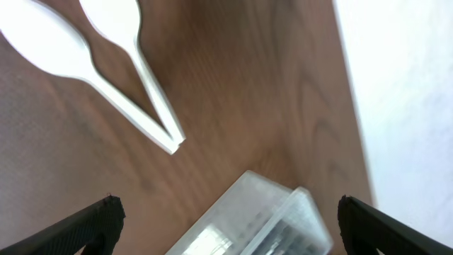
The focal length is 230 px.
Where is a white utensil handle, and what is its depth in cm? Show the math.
Location: (128, 108)
Opposite edges: (92, 77), (175, 150)
Span in pixels = √((175 - 92)² + (150 - 77)²) = 111 px
Actual span ≈ 10.1 cm
Distance = focal length × actual span / span in pixels = 230 × 10.1 / 111 = 20.9 cm
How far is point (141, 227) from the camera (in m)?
0.242
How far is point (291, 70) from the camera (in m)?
0.313
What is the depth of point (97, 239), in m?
0.082
